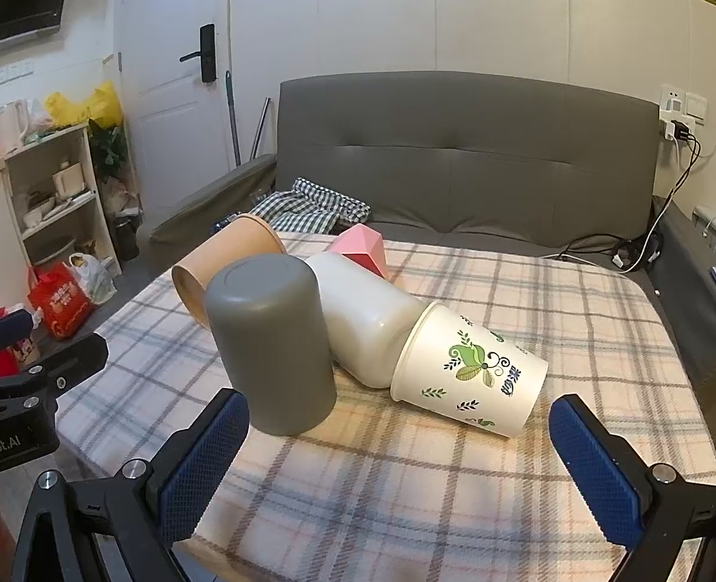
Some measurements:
Prompt: Estimate the distance from the camera to the spot at pixel (204, 533). Report lengths in centimetres. Round it.
Response: 16 cm

Prompt: Could you estimate how much farther the spot at pixel (145, 282) is from the camera than the spot at pixel (459, 207)? Report lengths in centimetres. Round it.
Response: 57 cm

Prompt: the spot at pixel (423, 442) further from lens than the spot at pixel (435, 288)
Yes or no?
Response: No

Prompt: Kindly provide the distance between the spot at pixel (358, 78) and the spot at pixel (435, 288). Report lengths in centimetres. Round it.
Response: 84 cm

Prompt: Estimate the distance from the camera to the spot at pixel (358, 78). Report lengths in centimetres. Round it.
Response: 93 cm

Prompt: Is the gap between the camera and the spot at pixel (507, 461) smaller than 30 cm? Yes or no?
Response: Yes

Prompt: Distance of the spot at pixel (507, 461) relative to the spot at pixel (145, 282)? Report lengths in centimetres. Round it.
Response: 173 cm

